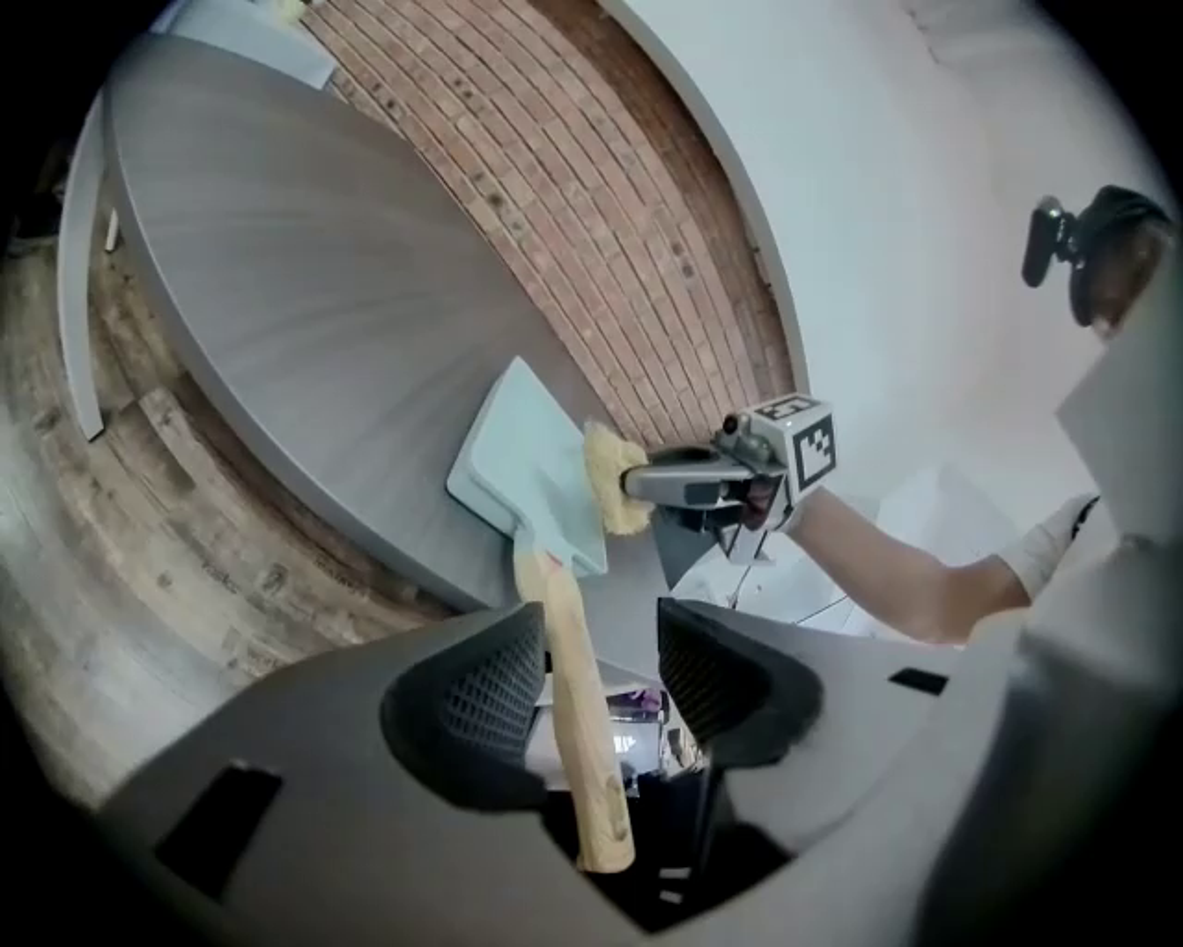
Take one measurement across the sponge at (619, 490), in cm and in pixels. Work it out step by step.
Real size ≈ 8.2 cm
Edge pixels: (613, 432), (624, 535)
Size in the image = sqrt((624 - 613)^2 + (535 - 432)^2) = 104 px
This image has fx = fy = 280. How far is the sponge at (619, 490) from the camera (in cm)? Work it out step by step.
Depth = focal length * real size / size in the image = 280 * 8.2 / 104 = 22.1 cm
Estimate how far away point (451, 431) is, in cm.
19.7
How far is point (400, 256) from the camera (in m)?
0.216
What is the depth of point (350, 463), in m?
0.112
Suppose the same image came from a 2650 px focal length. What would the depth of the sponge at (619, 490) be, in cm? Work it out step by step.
Depth = focal length * real size / size in the image = 2650 * 8.2 / 104 = 208.9 cm
